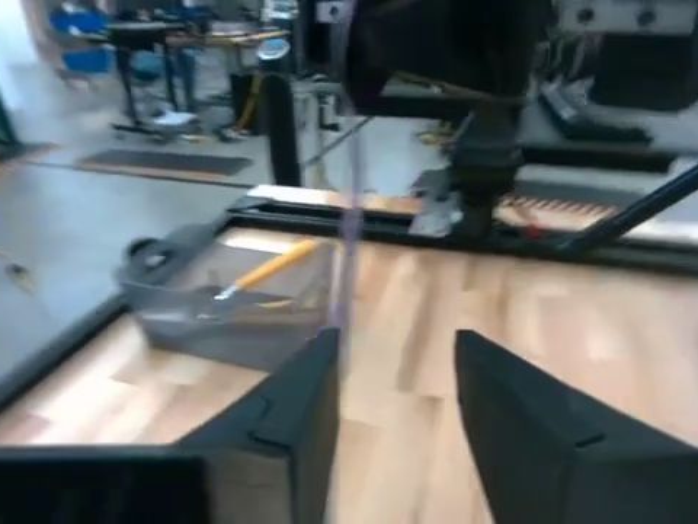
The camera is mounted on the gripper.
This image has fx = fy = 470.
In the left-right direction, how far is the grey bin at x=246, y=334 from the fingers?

left 112 mm

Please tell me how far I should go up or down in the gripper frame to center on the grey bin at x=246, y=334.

down 151 mm

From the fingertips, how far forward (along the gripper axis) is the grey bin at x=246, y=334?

289 mm

